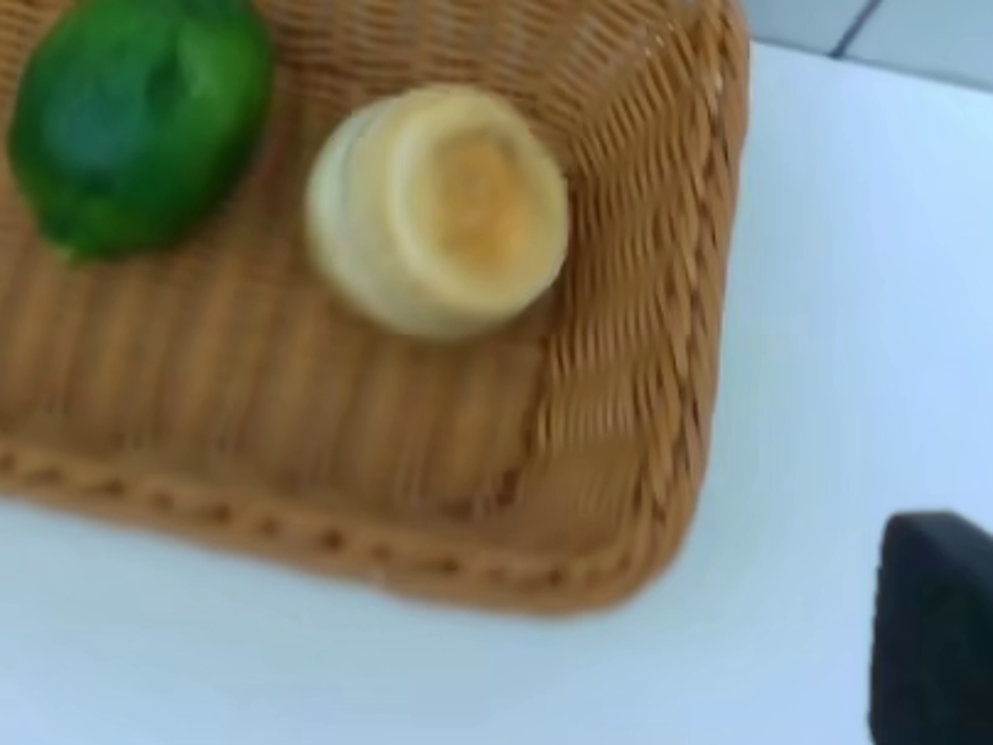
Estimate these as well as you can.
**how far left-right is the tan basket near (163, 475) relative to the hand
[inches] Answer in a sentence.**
The TCP must translate sideways to align with the tan basket near (163, 475), by 1.7 in to the left.

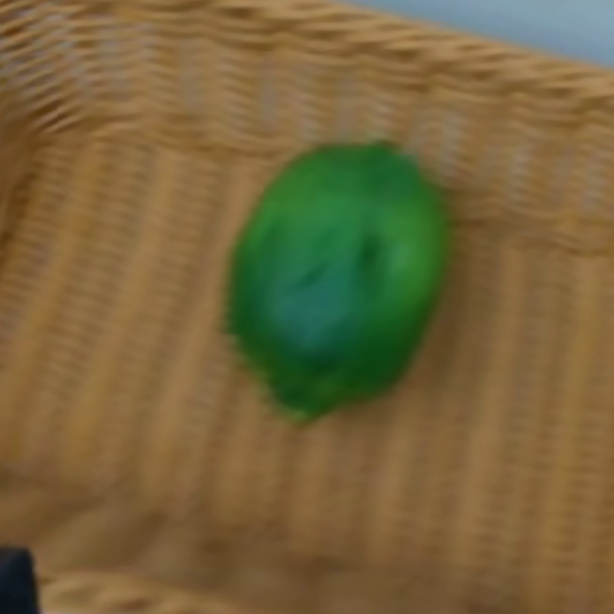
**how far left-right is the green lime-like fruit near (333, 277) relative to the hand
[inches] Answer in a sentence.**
The TCP must translate sideways to align with the green lime-like fruit near (333, 277), by 0.5 in to the left.

